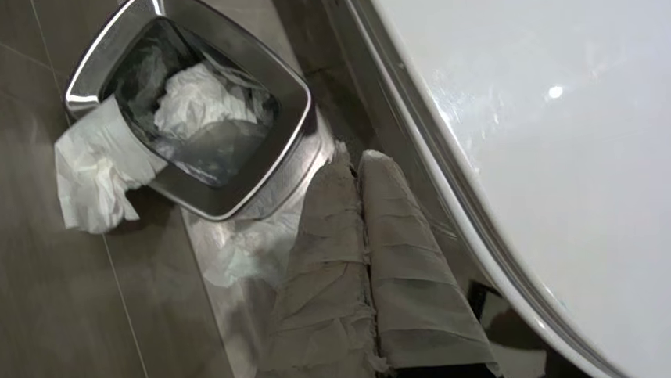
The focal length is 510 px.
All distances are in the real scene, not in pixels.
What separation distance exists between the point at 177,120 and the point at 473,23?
40.7 centimetres

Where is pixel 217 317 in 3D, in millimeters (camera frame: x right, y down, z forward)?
(-194, 210, 819)

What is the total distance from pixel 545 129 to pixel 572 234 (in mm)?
72

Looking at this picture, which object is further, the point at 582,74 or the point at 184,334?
the point at 184,334

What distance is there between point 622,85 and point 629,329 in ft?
0.528

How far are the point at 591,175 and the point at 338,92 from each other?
1.770ft

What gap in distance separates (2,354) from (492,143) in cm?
36.3

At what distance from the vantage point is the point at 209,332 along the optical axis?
2.531 ft

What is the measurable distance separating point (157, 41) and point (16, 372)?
39.2cm

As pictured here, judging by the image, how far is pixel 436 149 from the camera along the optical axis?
1.197 ft

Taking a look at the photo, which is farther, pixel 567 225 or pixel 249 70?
pixel 249 70

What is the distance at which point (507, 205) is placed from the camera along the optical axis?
1.131 feet

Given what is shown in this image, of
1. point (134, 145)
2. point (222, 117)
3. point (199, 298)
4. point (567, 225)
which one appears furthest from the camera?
point (199, 298)

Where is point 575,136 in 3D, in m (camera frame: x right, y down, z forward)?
(0.158, -0.034, 0.345)

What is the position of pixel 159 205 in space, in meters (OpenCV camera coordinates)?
(-0.266, 0.025, 0.752)

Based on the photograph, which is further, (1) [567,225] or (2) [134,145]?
(2) [134,145]

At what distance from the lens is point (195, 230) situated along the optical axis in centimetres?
82.4

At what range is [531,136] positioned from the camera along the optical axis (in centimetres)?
34.5

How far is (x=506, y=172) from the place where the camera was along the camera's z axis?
0.345m

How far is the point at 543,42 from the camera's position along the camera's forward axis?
1.143ft

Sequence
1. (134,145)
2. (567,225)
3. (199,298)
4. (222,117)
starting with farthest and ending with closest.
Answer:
(199,298)
(222,117)
(134,145)
(567,225)

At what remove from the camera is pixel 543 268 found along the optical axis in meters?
0.344

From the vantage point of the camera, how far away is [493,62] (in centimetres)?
34.9
